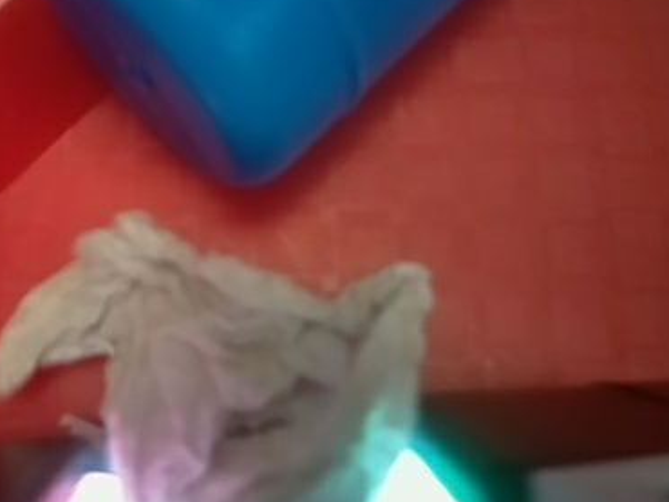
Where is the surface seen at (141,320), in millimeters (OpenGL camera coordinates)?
(-21, -7, -62)

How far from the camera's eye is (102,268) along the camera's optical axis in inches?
2.52

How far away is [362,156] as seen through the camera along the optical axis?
73 millimetres

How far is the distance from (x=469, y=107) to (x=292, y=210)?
0.084ft

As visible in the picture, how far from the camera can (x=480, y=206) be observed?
74mm

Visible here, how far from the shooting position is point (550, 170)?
0.076 meters

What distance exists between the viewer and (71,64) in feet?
0.215

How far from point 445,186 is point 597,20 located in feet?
0.103

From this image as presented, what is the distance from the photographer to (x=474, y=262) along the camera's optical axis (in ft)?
0.238

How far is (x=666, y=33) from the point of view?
0.082 metres

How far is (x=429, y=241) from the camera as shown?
0.238 feet

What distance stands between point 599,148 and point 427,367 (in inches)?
1.37

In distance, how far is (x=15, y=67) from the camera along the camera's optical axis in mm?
61

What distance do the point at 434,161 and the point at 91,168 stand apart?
0.136 feet

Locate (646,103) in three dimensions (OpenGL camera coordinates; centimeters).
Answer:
(3.9, 1.9, -8.0)

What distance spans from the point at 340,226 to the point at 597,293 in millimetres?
31

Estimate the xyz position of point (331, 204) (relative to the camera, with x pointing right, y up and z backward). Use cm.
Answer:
(0.0, 0.5, -7.2)
